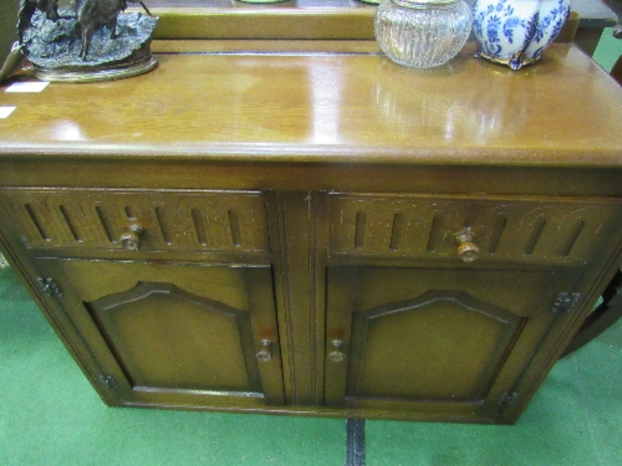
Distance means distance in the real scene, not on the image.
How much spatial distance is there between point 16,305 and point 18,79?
0.79 metres

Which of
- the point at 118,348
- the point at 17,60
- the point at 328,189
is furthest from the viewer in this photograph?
the point at 118,348

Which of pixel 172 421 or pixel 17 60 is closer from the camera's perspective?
pixel 17 60

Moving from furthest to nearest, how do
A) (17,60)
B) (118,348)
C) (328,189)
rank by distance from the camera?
1. (118,348)
2. (17,60)
3. (328,189)

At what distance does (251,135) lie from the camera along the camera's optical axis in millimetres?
526

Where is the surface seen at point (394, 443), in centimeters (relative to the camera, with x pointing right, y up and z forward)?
(17, -43, 93)

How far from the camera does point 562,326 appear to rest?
71cm

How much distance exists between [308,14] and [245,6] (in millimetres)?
107

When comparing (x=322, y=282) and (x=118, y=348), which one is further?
(x=118, y=348)

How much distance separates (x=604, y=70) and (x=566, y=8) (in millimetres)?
110

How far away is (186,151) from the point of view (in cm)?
51

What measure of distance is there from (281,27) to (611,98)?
494 millimetres

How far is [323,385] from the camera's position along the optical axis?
33.9 inches

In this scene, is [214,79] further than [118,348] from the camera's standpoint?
No

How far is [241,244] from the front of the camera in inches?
24.1

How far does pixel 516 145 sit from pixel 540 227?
129 millimetres

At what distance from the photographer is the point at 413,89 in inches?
24.6

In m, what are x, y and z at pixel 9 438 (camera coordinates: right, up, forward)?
(-0.63, -0.43, 0.94)

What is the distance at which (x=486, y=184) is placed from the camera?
538mm

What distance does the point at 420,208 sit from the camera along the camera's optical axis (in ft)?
1.84

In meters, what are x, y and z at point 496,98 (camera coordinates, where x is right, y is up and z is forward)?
(0.25, 0.18, 0.60)

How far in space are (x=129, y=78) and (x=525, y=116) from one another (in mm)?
546

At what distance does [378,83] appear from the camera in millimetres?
638
